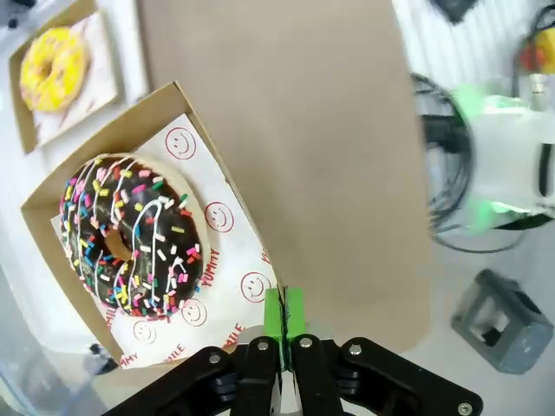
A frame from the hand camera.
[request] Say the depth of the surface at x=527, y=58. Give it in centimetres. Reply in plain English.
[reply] Relative to the camera, the surface at x=527, y=58 sits at a depth of 33.6 centimetres.
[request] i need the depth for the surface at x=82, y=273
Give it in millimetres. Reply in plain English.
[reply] The estimated depth of the surface at x=82, y=273 from the camera is 157 millimetres.
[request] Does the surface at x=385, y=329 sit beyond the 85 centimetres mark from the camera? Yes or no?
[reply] no
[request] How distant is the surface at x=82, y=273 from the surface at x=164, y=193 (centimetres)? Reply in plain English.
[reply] The distance of the surface at x=164, y=193 from the surface at x=82, y=273 is about 7.8 centimetres.
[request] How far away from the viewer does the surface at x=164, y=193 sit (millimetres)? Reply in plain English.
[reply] The camera is separated from the surface at x=164, y=193 by 139 millimetres.
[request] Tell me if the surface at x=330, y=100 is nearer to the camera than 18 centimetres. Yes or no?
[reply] no
